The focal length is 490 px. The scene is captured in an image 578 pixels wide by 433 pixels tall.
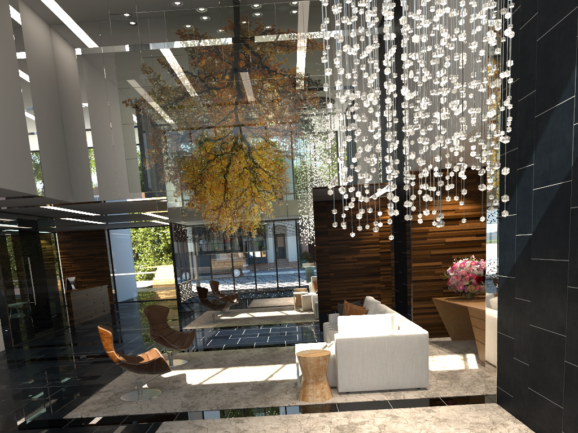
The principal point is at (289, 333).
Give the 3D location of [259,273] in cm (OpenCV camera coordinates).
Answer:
(-58, -118, 959)

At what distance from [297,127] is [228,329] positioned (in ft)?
13.1

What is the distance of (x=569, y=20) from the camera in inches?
131

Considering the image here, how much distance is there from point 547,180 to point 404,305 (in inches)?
205

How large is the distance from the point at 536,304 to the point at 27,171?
7.65m

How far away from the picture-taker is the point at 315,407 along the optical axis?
5178 mm

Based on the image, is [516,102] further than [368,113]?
No

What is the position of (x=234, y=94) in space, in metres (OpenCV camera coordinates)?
(-0.91, -4.01, 8.16)

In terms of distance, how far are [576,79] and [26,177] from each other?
25.0 feet

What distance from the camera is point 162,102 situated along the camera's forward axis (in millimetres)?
8187

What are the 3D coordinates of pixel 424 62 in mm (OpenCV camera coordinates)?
(857, -1709, 3073)

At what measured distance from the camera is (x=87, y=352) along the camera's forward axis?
357 inches

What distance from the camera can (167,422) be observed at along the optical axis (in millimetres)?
4991

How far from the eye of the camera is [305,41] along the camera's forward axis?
8008 millimetres

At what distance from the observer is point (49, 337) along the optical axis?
11.2m

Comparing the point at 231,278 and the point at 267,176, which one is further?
the point at 231,278

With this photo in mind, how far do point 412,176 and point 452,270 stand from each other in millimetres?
3956

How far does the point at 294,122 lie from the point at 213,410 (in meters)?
5.37

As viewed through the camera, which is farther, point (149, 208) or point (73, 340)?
point (149, 208)

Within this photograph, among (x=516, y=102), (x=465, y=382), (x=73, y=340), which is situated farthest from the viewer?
(x=73, y=340)

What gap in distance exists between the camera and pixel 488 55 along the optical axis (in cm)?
466

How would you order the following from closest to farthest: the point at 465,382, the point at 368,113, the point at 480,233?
the point at 465,382
the point at 480,233
the point at 368,113

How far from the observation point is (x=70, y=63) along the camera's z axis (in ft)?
29.3
